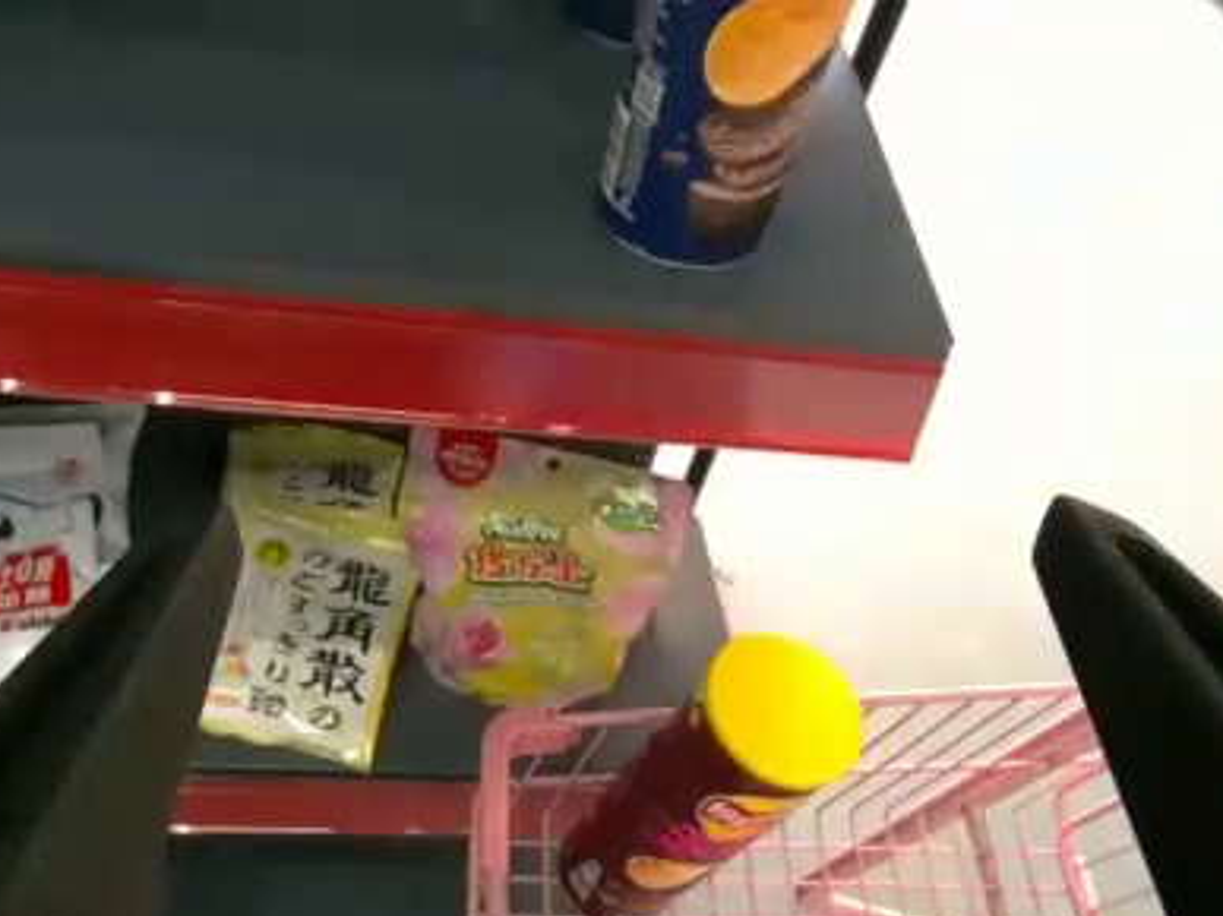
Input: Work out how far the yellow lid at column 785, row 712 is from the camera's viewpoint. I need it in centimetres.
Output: Approximately 42.0 cm.
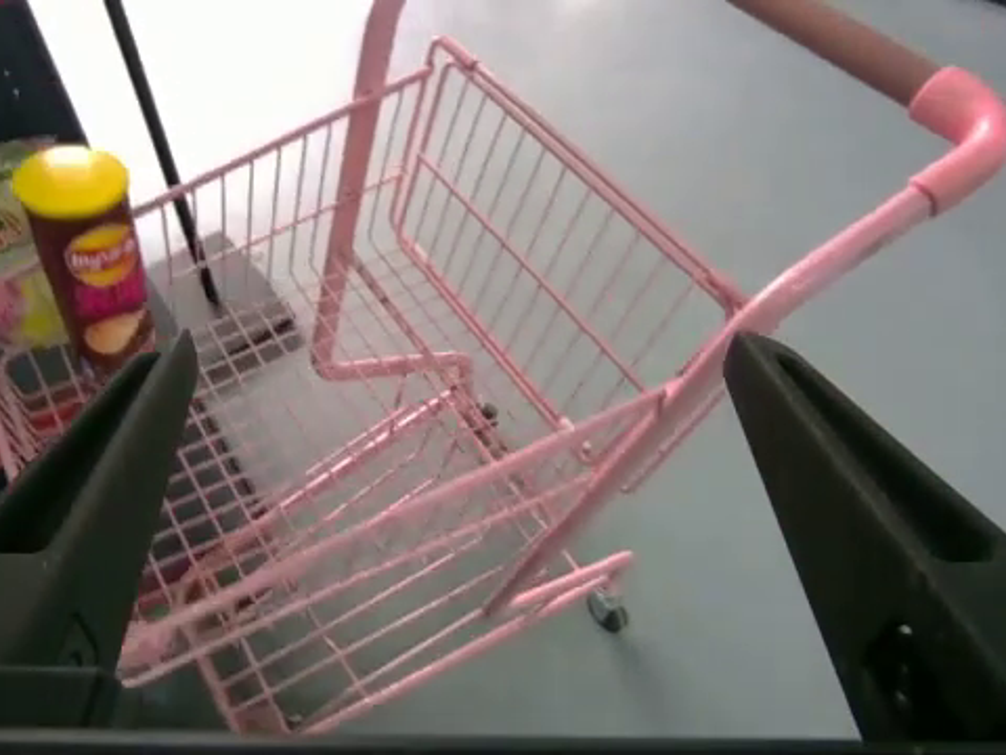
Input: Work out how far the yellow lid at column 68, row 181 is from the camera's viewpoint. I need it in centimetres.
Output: Approximately 43.2 cm.
